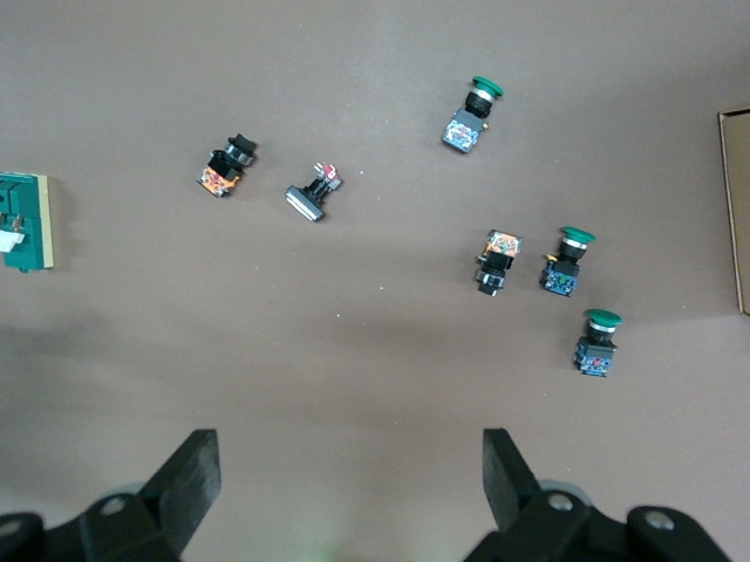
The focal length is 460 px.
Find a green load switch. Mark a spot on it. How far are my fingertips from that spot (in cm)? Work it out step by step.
Where the fingertips would meet: pixel (348, 447), depth ≈ 16.4 cm
Green load switch: pixel (25, 193), depth ≈ 55.3 cm
Forward = object depth − fingertip depth = 55.3 − 16.4 = 38.9 cm
Right of the fingertips ≈ -42.4 cm
Down from the fingertips ≈ -17.0 cm
Total distance = √(forward² + right² + down²) = √(38.9² + (-42.4)² + (-17.0)²) = 60.0 cm
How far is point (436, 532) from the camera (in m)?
0.656
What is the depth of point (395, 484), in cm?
64.3
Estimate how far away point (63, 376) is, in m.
0.643
